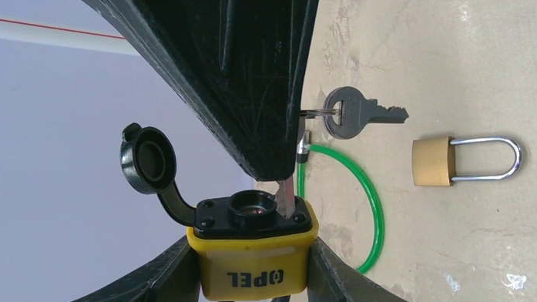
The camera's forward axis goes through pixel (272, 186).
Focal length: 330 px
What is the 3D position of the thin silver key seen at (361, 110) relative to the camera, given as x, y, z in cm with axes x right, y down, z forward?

(3.2, -2.7, 11.8)

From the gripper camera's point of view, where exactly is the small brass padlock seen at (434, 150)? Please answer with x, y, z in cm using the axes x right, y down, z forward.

(18.7, -4.1, 38.1)

